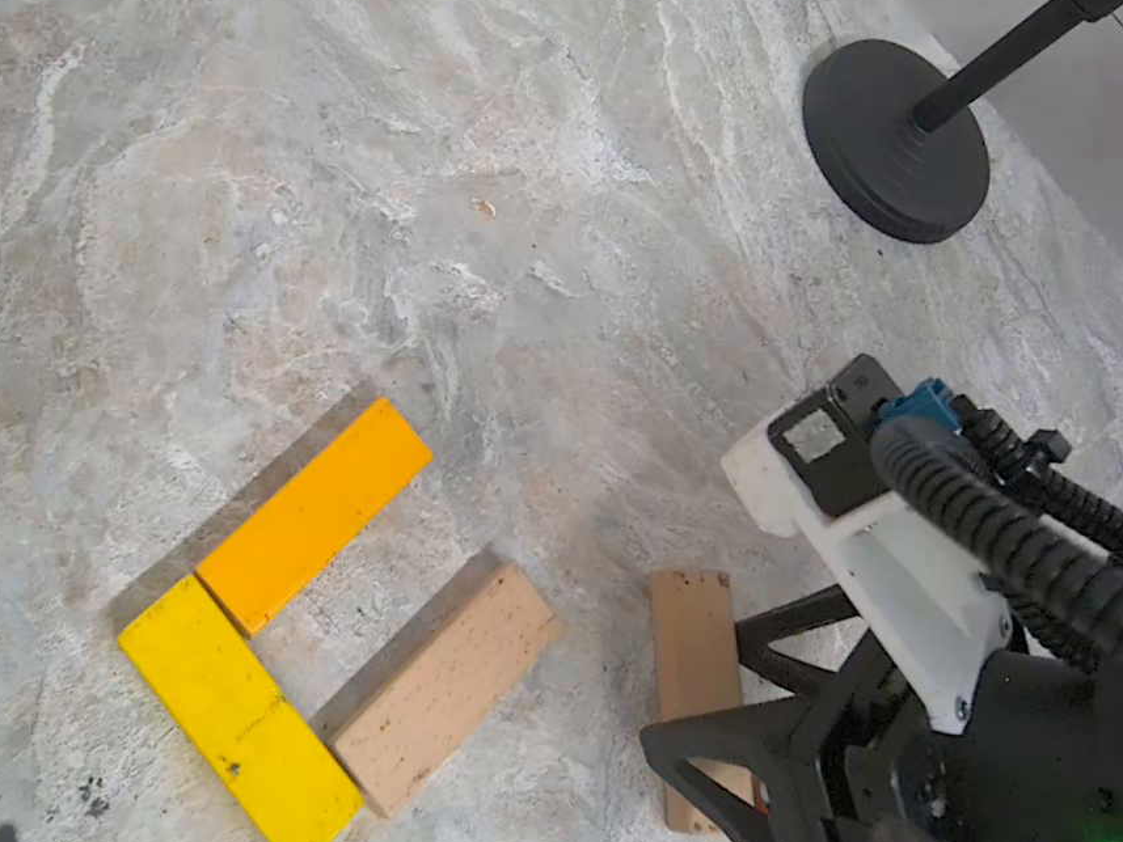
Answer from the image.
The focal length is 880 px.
<question>Work out how far the yellow block at (181, 639) is from the camera's viewpoint.</question>
<answer>about 27.8 cm</answer>
<question>Report the longest visible dimension of the yellow block at (181, 639).</question>
<answer>about 8.9 cm</answer>
